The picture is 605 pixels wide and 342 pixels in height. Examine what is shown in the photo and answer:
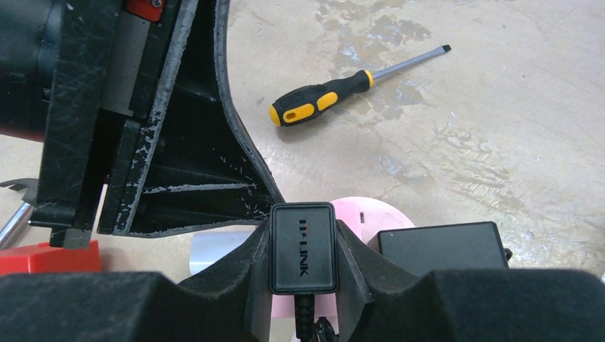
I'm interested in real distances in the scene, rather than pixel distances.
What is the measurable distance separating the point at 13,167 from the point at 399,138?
0.37m

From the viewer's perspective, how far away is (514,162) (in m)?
0.27

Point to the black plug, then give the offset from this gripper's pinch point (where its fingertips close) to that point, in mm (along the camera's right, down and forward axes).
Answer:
[302, 263], offset (0, 7, -33)

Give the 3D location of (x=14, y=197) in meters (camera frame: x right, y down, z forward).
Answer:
(-0.269, 0.020, 0.281)

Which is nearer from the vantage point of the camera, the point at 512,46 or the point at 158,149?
the point at 158,149

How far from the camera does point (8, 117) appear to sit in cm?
8.5

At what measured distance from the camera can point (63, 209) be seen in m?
0.09

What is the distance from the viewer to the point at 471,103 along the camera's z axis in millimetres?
294

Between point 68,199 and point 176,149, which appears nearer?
point 68,199

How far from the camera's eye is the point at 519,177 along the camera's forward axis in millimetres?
265

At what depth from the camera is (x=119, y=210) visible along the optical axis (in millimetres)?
108

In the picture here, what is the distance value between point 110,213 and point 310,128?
20.7cm

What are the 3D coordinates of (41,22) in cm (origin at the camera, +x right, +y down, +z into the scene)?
(-6.9, -4.0, 8.0)

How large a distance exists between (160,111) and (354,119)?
222 mm

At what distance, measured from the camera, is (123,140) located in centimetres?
9.5

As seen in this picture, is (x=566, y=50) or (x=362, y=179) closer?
(x=362, y=179)

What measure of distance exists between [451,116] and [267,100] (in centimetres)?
17.7

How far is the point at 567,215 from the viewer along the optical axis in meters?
0.25
